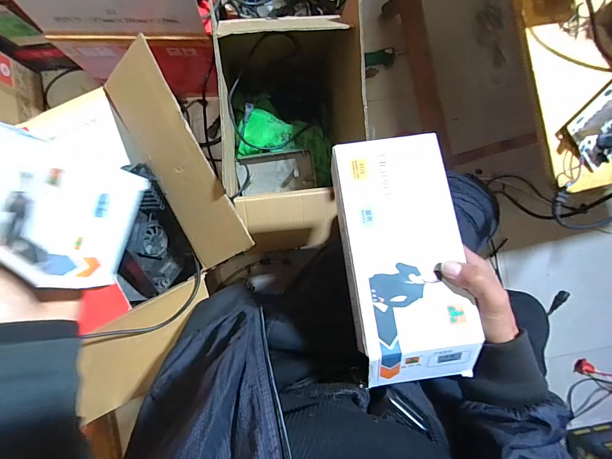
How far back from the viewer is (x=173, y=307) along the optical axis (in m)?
0.599

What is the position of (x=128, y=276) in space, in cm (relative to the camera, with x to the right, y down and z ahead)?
(-34.2, 9.0, 67.5)

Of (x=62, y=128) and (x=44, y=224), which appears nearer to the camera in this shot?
(x=44, y=224)

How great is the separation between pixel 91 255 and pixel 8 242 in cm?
8.0

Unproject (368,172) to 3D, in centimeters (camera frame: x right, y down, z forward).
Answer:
(7.0, -6.4, 38.0)

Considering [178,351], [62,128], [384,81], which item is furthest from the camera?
[384,81]

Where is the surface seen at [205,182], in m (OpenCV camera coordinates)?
(-0.159, -0.075, 0.549)

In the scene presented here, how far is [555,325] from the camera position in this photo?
1292 millimetres

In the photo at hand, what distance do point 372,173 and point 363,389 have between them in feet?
0.782

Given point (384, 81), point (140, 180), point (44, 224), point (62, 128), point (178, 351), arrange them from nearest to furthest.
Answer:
point (44, 224) → point (140, 180) → point (178, 351) → point (62, 128) → point (384, 81)

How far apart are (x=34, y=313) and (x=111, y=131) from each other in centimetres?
40.9

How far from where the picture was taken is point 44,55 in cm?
78.4

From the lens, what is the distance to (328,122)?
774mm

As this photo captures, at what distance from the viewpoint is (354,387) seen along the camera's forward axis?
1.240 ft

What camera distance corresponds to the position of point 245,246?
1.821 ft

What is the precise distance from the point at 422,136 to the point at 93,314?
62.2 centimetres

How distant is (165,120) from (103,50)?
23.8cm

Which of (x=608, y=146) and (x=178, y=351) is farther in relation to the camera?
(x=178, y=351)

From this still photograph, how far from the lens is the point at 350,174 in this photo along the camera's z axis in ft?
1.244

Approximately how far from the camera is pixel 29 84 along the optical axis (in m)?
0.815

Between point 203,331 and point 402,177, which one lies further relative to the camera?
point 203,331

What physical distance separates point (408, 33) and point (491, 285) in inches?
28.83

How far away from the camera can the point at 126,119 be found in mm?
611
